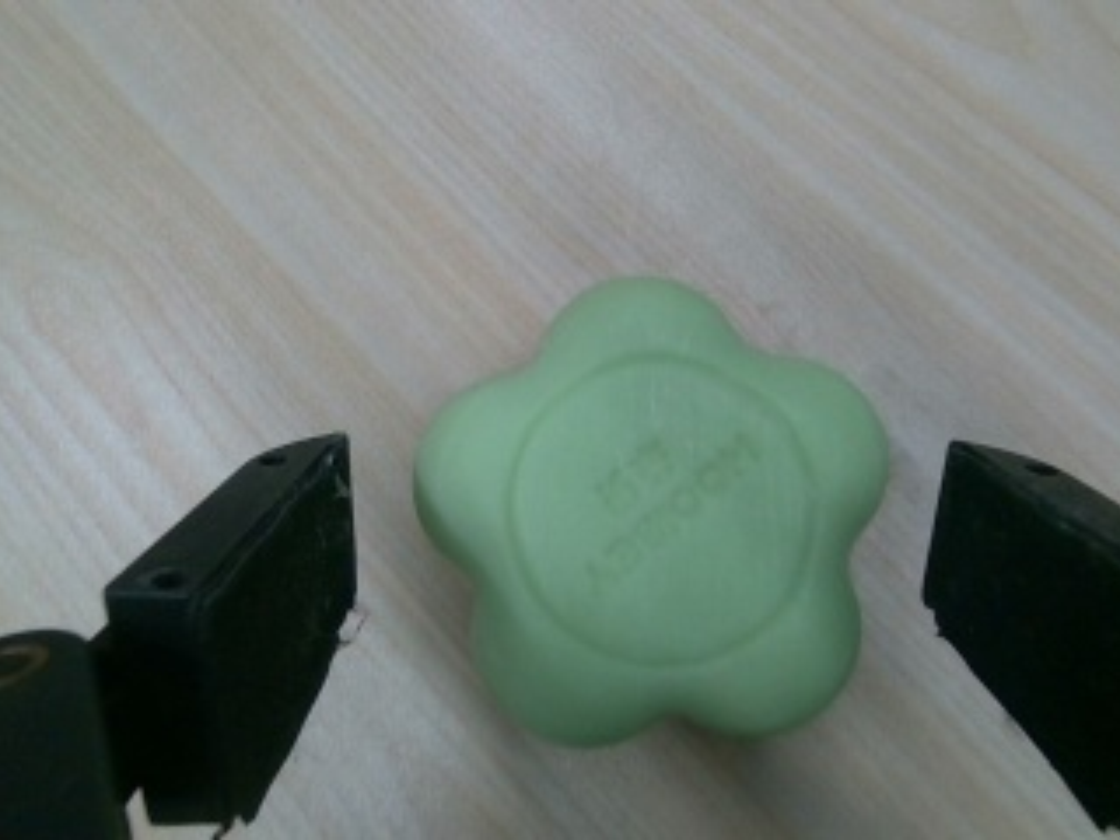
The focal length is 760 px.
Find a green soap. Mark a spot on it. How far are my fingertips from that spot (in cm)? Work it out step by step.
Where the fingertips would meet: at (625, 463), depth ≈ 11.2 cm
Green soap: at (652, 477), depth ≈ 9.7 cm
Forward = object depth - fingertip depth = 9.7 - 11.2 = -1.5 cm
Right of the fingertips ≈ 0.2 cm
Down from the fingertips ≈ 0.1 cm
Straight-line distance = √(forward² + right² + down²) = √((-1.5)² + 0.2² + 0.1²) = 1.5 cm
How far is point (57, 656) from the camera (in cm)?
6.0
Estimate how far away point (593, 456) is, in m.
0.098
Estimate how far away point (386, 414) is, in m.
0.135
